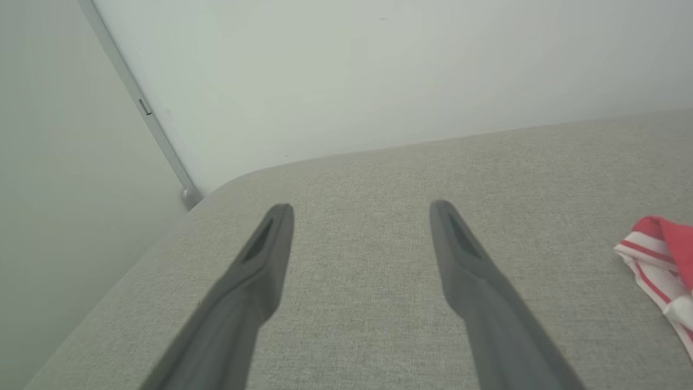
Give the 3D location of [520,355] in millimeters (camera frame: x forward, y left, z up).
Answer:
(59, -31, -29)

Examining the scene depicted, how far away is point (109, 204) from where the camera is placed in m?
0.72

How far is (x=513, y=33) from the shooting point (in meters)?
0.55

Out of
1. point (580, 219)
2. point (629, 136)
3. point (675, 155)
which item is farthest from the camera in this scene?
point (629, 136)

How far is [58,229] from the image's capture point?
62.8 centimetres

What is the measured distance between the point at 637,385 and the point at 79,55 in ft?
2.98

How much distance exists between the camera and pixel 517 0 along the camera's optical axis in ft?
1.70

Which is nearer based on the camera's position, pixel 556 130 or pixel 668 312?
pixel 668 312

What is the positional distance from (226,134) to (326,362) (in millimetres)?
680

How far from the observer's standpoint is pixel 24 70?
1.923 ft

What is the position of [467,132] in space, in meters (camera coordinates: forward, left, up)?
(0.657, -0.239, 0.124)

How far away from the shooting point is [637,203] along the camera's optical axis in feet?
0.84

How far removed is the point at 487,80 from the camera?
597 millimetres

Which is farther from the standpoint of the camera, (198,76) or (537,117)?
(198,76)

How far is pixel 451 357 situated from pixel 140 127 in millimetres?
819

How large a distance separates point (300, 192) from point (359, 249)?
0.542 feet

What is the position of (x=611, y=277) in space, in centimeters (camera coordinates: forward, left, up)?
(21.2, -17.7, -5.5)

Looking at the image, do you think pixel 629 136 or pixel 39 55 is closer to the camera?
pixel 629 136

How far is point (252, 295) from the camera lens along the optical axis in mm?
84

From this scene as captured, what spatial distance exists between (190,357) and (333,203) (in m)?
0.33

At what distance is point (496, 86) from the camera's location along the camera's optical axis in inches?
23.54

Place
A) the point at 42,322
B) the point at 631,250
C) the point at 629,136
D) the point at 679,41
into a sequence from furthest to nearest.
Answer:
the point at 42,322, the point at 679,41, the point at 629,136, the point at 631,250

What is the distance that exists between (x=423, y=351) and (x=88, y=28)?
33.10 inches
